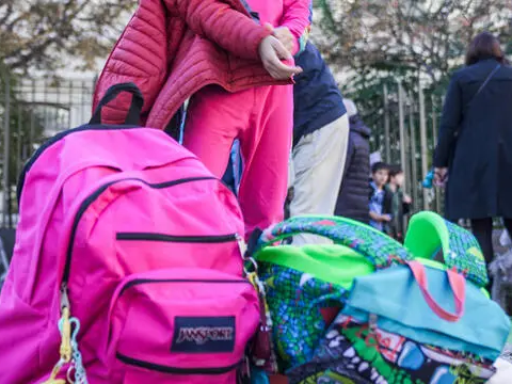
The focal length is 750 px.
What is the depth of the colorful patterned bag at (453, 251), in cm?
189.4
